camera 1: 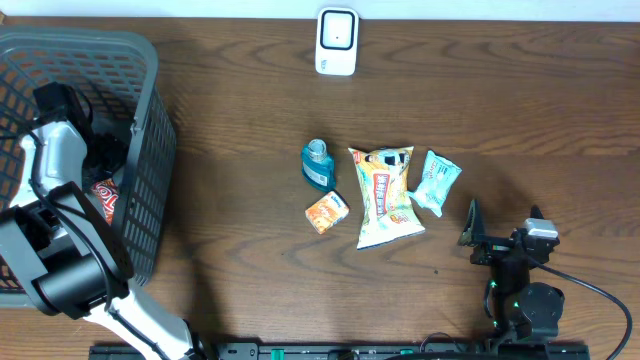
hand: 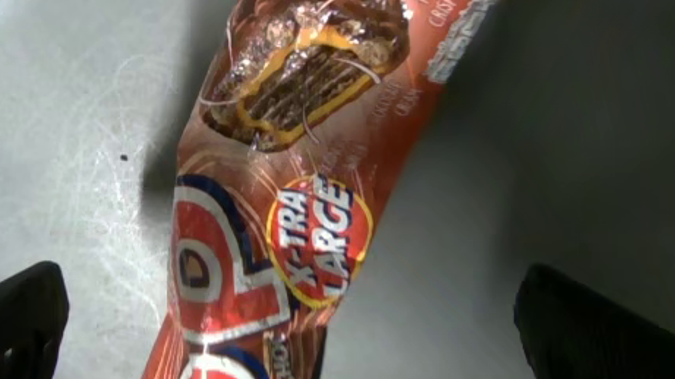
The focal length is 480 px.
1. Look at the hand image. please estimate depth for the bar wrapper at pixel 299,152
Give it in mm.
85 millimeters.
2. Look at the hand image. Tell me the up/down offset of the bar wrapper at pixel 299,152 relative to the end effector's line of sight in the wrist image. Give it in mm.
Up: 30 millimeters.
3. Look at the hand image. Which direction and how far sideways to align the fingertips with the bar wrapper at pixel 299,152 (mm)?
Right: 3 millimeters.
